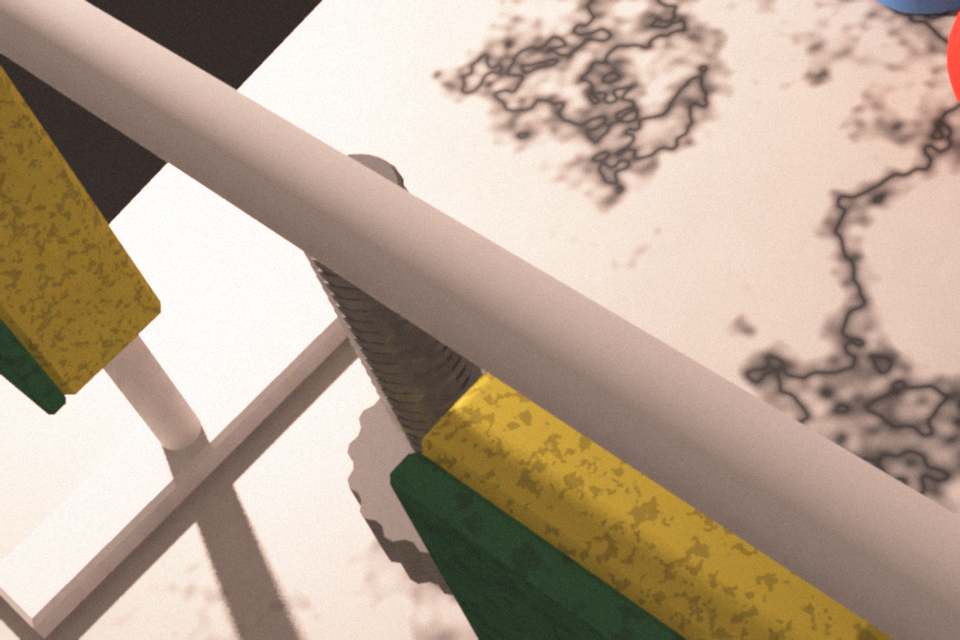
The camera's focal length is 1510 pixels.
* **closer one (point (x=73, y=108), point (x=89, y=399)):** point (x=89, y=399)
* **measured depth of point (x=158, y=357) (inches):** 22
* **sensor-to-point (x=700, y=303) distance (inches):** 21
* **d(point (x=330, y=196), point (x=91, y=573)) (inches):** 13
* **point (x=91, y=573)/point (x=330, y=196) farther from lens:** point (x=91, y=573)
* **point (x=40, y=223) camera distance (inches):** 14
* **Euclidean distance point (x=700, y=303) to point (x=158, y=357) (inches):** 8
